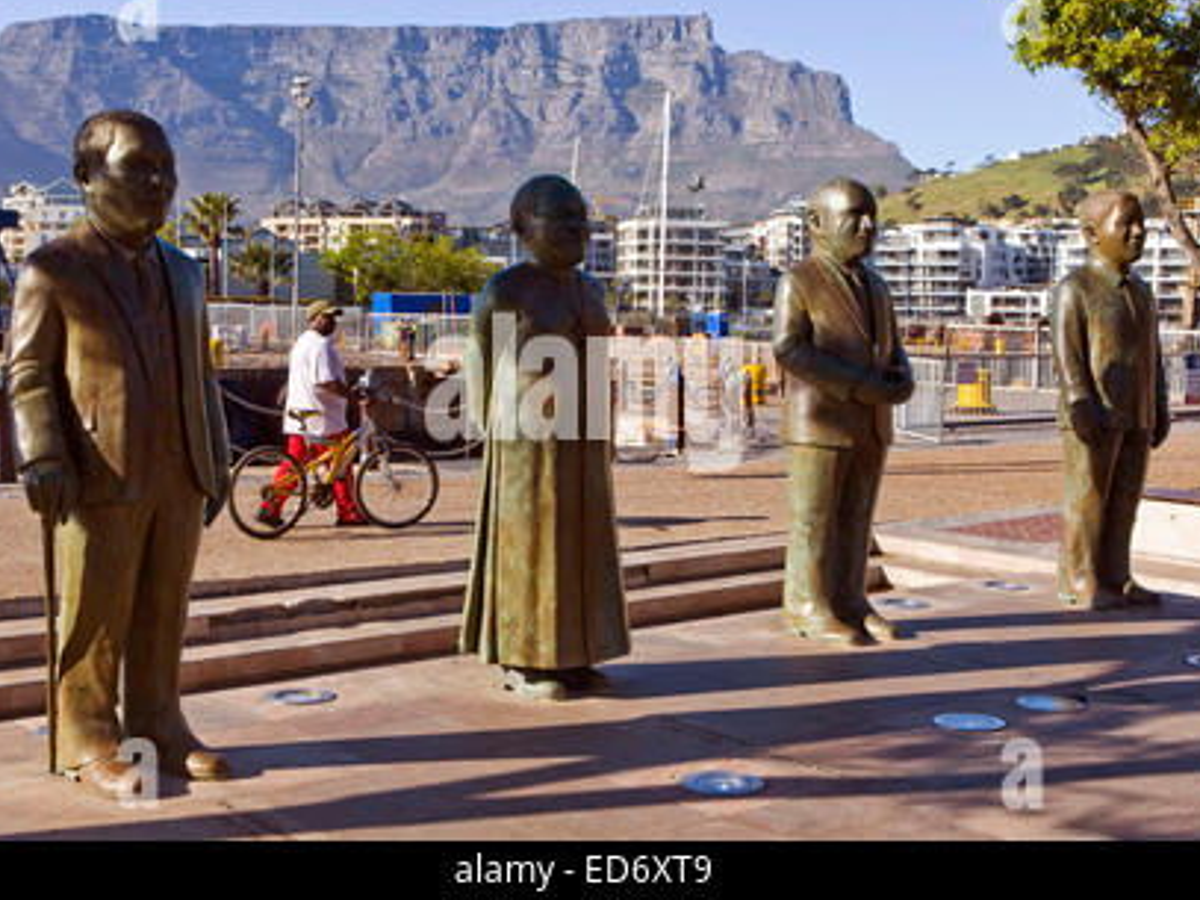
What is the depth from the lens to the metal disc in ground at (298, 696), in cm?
619.5
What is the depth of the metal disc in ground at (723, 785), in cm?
493.4
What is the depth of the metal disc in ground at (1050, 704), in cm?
610.5
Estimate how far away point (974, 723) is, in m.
5.783
